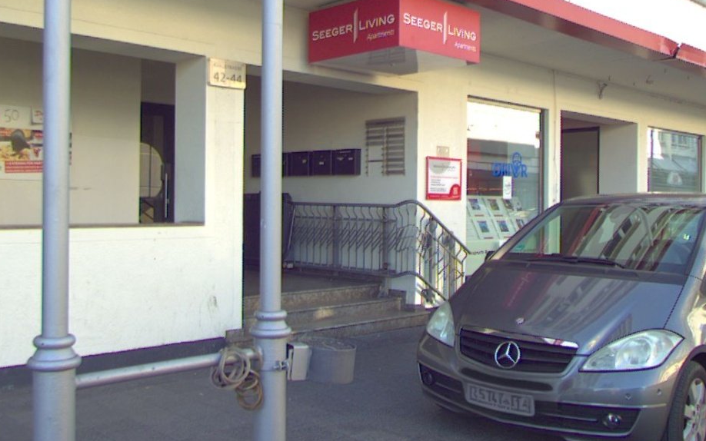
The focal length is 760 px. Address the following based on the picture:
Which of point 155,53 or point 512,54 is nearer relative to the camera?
point 155,53

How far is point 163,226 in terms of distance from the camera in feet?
21.7

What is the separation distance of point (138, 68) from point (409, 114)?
3.93m

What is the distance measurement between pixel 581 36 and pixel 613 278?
5426mm

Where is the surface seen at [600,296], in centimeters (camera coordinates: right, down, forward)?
(147, 44, 468)

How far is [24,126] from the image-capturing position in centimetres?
768

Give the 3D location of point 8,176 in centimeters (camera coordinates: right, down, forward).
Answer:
(-352, -43, 758)

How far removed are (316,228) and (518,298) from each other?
5538mm

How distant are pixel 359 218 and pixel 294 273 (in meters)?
1.08

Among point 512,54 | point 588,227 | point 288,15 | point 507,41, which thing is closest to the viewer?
point 288,15

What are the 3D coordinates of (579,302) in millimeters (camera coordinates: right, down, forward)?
(1331, 462, 4625)

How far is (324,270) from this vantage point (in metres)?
10.2

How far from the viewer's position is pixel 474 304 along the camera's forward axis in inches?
201

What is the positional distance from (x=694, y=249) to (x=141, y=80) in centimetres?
608

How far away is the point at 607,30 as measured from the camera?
9050 mm

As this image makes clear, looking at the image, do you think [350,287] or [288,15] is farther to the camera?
[350,287]

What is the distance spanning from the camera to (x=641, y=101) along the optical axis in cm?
1335

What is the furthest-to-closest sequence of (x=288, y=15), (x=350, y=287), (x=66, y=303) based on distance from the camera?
(x=350, y=287)
(x=66, y=303)
(x=288, y=15)

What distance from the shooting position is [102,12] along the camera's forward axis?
20.1ft

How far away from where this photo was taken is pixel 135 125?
8.61 metres

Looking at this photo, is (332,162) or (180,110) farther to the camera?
(332,162)

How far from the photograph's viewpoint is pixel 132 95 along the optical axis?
8423mm

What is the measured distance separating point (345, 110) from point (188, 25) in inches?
139
